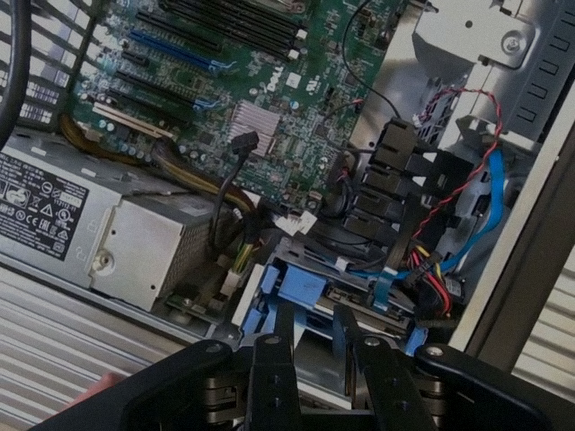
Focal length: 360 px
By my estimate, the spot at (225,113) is 36 centimeters from the camera.
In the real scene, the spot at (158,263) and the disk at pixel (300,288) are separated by 9 centimeters, point to point.
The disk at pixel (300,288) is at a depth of 23 centimeters.
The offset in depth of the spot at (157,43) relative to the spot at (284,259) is 12 centimeters.
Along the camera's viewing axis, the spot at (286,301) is 24 centimeters out.
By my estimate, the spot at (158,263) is 23 centimeters from the camera.
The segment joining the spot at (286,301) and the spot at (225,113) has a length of 21 centimeters.
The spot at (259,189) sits 37 centimeters from the camera.
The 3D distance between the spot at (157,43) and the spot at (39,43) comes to 10 centimeters.
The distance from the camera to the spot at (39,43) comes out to 31 centimeters.
